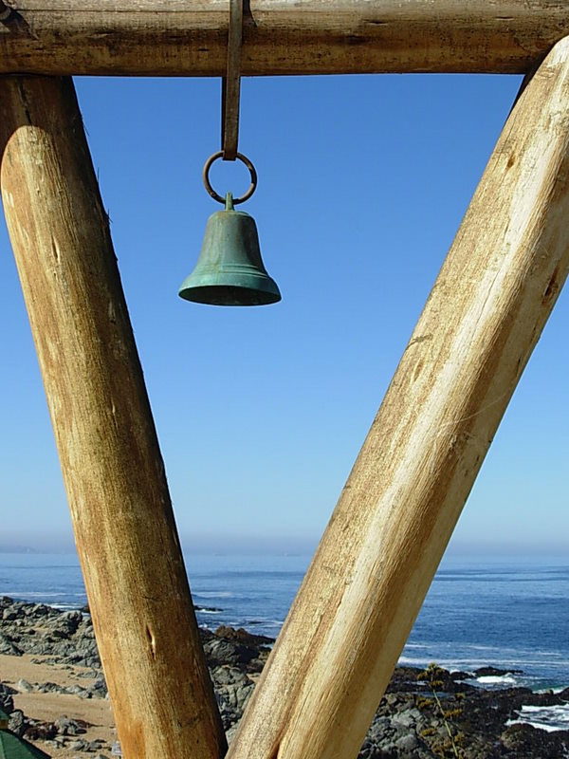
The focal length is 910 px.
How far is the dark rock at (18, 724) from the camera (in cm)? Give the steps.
Endpoints: (15, 709), (20, 736)
True size ≈ 21.9 cm
Apparent size = √((20 − 15)² + (736 − 709)²) = 27 px
Depth = focal length × true size ÷ apparent size = 910 × 21.9 ÷ 27 = 738.1 cm
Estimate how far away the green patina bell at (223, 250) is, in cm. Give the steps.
Endpoints: (178, 293), (280, 293)
True size ≈ 28.3 cm
Apparent size = 280 − 178 = 102 px
Depth = focal length × true size ÷ apparent size = 910 × 28.3 ÷ 102 = 252.5 cm
